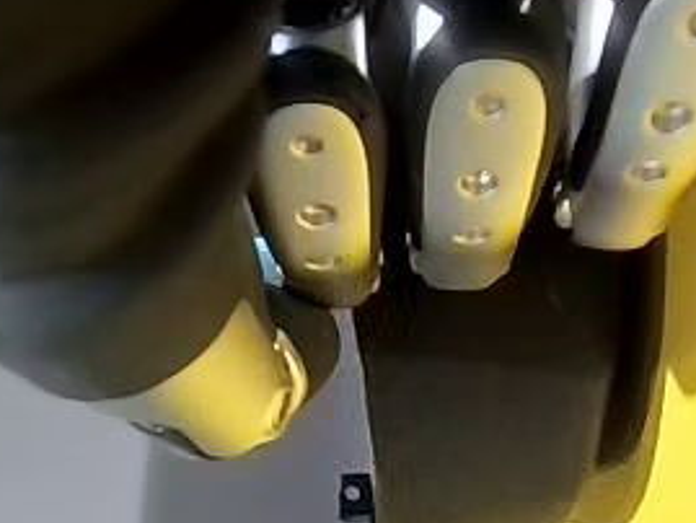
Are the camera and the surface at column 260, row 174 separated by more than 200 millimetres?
no
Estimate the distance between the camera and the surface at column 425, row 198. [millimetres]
The image puts the surface at column 425, row 198 at a depth of 102 millimetres.
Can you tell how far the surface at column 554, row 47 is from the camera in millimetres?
Seen from the camera, the surface at column 554, row 47 lies at a depth of 88 millimetres.
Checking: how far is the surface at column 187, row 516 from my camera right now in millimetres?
Looking through the camera, the surface at column 187, row 516 is about 689 millimetres away.
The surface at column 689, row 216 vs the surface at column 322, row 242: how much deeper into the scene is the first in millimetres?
With the surface at column 322, row 242 set to zero depth, the surface at column 689, row 216 sits at 66 millimetres.
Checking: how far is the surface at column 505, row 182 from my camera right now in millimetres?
The image puts the surface at column 505, row 182 at a depth of 99 millimetres.
